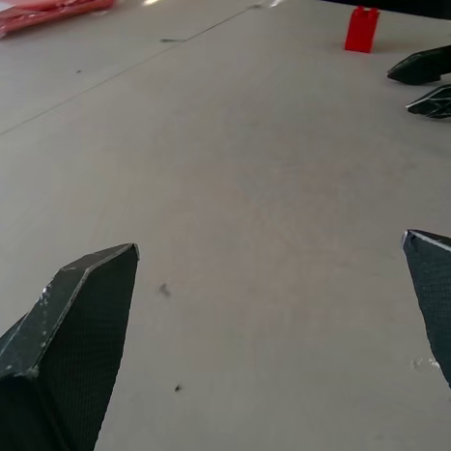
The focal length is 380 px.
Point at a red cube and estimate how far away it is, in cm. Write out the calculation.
Position in the image: (362, 28)
Opposite edges: (347, 26), (375, 32)
Size in pixels = √((375 - 347)² + (32 - 26)²) = 29 px
Physical size ≈ 3.1 cm
Distance from the camera = focal length × physical size / size in pixels = 380 × 3.1 / 29 = 40.6 cm
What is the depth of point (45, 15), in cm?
45.1
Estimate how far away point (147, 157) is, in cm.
26.6
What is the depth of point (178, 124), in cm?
29.8
